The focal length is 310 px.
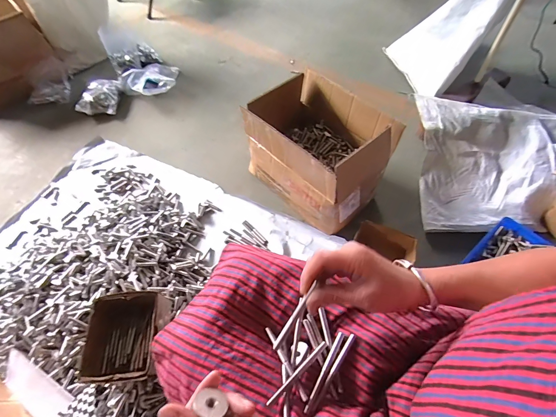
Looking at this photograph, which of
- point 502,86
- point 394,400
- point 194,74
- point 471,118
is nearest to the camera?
point 394,400

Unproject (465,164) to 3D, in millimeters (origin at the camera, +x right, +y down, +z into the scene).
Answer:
(581, -136, 945)

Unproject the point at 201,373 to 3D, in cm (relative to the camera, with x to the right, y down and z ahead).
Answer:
(-8.7, 18.7, 34.6)

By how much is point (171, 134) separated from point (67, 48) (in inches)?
30.20

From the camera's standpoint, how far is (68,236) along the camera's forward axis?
2.944 ft

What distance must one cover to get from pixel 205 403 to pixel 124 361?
1.499 feet

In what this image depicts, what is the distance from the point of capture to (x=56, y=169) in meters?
1.05

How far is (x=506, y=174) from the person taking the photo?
922 mm

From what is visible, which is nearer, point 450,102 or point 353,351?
point 353,351

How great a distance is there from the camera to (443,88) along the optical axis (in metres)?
1.16

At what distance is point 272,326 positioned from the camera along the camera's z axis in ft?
1.31

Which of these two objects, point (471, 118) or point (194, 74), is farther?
point (194, 74)

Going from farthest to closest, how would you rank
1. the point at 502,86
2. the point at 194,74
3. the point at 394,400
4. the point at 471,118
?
the point at 194,74 → the point at 502,86 → the point at 471,118 → the point at 394,400

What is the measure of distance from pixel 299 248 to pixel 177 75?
996mm

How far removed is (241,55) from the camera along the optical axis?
144.5cm

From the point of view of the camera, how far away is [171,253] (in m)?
0.83

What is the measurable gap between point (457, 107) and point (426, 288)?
94.1 centimetres

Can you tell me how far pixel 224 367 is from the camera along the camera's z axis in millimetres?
349

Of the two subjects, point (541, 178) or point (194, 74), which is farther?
point (194, 74)

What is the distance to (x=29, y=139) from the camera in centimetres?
116.6

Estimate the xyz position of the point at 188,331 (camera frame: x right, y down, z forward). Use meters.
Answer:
(-0.110, 0.151, 0.375)

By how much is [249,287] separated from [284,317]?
2.34 inches

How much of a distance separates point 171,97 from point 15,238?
74.5 cm
